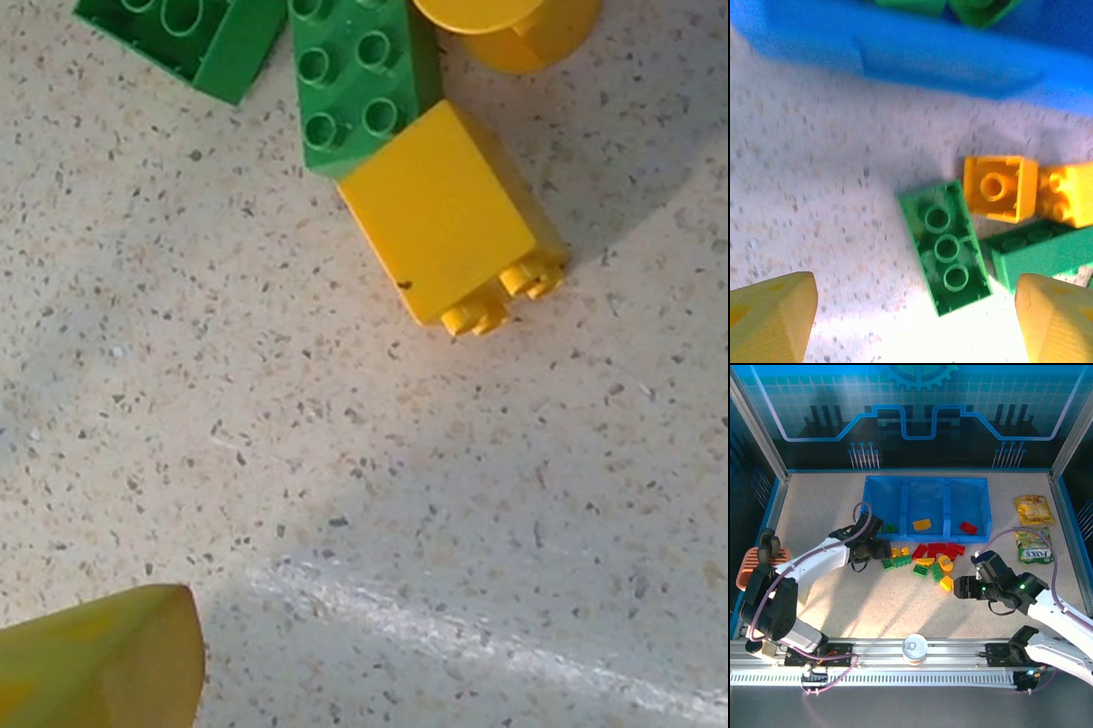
- Would the yellow brick at pixel (447, 212) remain out ahead of the end effector after it moves 3.1 inches forward?
(a) Yes (b) No
- a
- wrist cam: the yellow brick at pixel (447, 212) above or below the jaws' center line, how far
- 0.6 inches up
- lateral delta fingertips to the yellow brick at pixel (447, 212)
- 0.3 inches to the left
